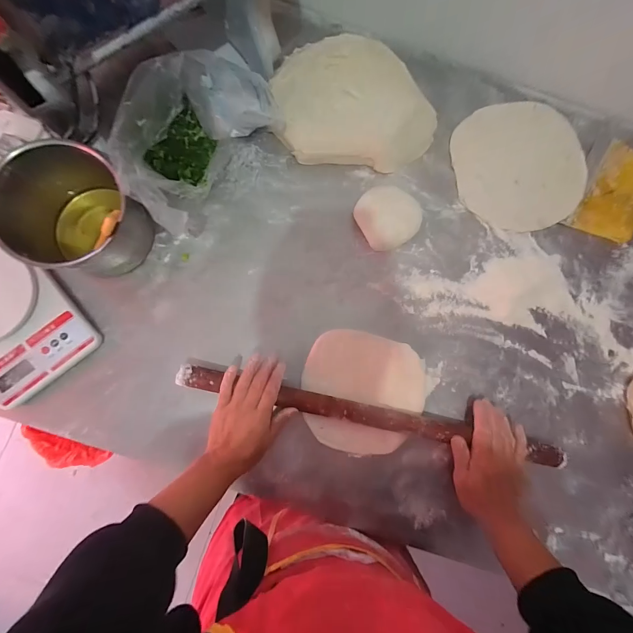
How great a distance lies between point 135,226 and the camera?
0.419 meters

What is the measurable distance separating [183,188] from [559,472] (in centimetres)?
72.4

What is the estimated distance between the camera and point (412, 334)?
0.488m

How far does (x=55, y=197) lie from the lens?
0.419 meters

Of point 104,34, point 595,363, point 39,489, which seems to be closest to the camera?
point 104,34

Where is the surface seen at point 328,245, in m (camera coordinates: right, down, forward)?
(0.020, -0.113, 0.487)

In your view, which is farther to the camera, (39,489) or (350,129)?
(39,489)

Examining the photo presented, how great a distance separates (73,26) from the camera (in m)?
0.373

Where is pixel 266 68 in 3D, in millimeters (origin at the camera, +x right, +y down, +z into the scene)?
(-78, -384, 477)

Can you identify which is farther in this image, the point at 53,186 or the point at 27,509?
the point at 27,509

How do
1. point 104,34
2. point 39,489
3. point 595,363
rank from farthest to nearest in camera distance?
point 39,489, point 595,363, point 104,34

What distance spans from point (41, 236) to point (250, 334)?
312 mm

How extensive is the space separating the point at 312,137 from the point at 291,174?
0.063 metres

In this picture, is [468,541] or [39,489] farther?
[39,489]

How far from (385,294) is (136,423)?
0.418 m

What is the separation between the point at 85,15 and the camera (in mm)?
371

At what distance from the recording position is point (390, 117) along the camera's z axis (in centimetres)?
46.6

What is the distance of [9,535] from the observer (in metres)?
1.100

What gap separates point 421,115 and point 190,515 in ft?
2.097

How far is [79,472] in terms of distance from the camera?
1112 millimetres

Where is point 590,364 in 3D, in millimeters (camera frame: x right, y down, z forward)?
(452, 79, 506)

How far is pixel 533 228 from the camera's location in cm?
51.9

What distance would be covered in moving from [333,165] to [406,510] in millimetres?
551
